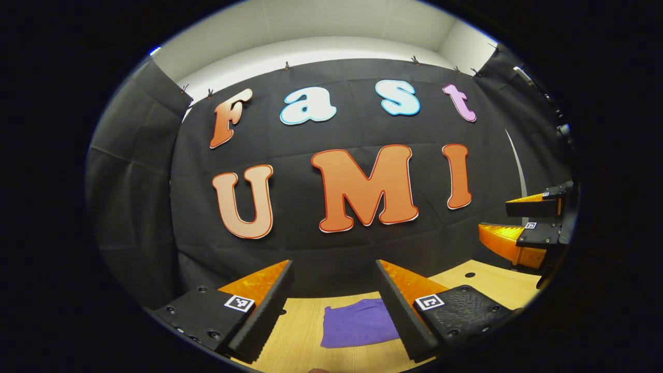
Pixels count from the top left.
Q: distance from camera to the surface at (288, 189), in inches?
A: 21.8 in
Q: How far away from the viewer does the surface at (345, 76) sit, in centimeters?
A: 57.0 cm
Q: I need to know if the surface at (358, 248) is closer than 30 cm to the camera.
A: no
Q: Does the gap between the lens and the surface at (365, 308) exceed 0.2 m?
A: yes
